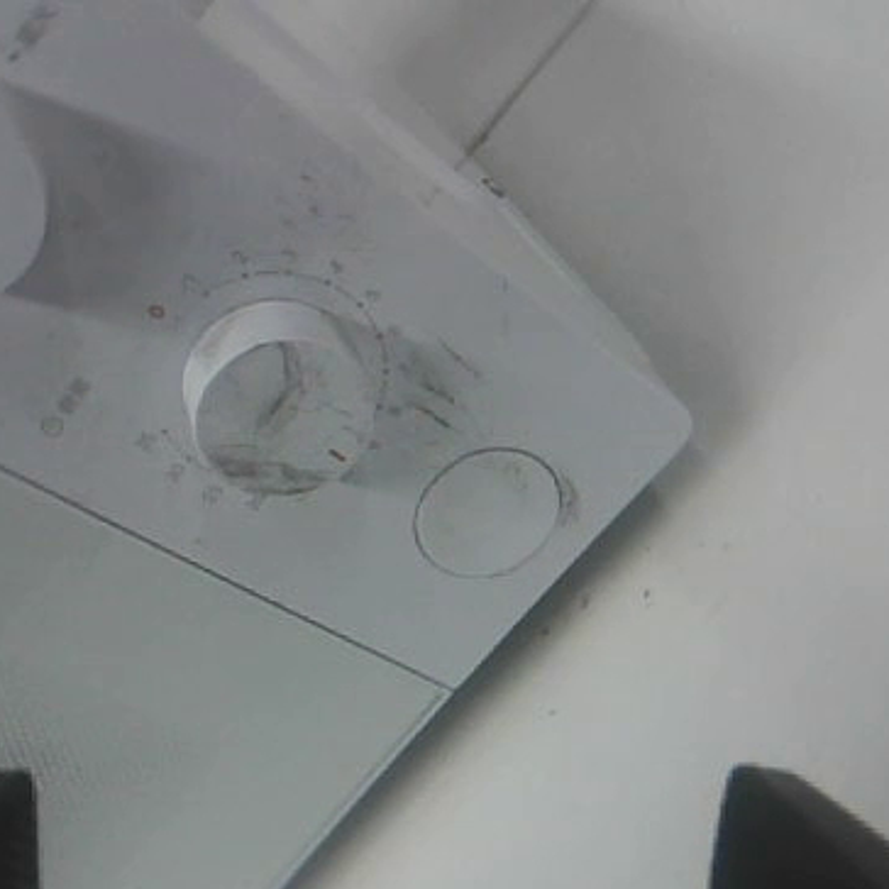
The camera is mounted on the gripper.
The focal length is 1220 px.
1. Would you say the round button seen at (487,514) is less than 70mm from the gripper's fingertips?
No.
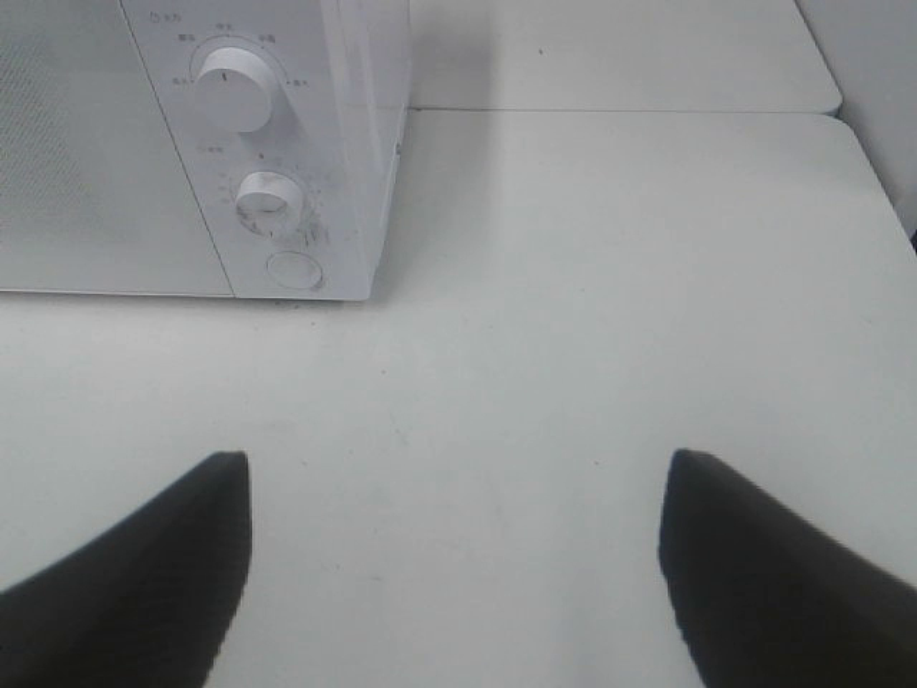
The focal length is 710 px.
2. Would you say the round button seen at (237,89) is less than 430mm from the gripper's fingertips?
Yes.
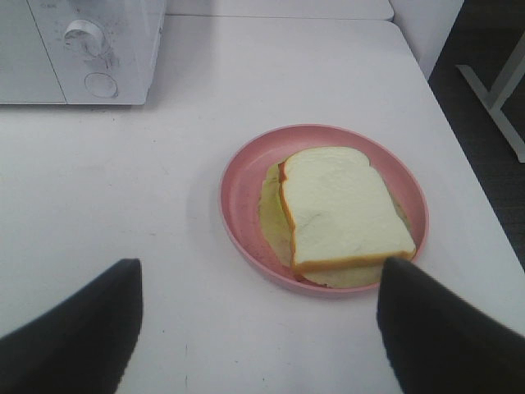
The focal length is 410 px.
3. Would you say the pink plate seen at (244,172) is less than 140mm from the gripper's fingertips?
No.
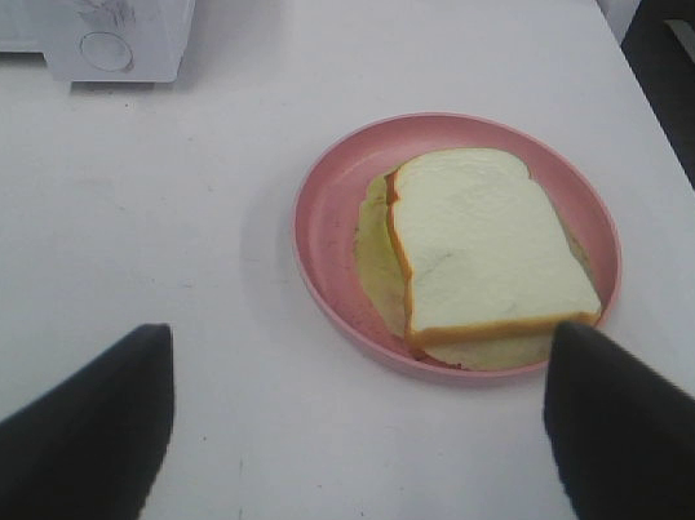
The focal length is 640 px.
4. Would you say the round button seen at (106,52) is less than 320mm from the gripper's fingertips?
No.
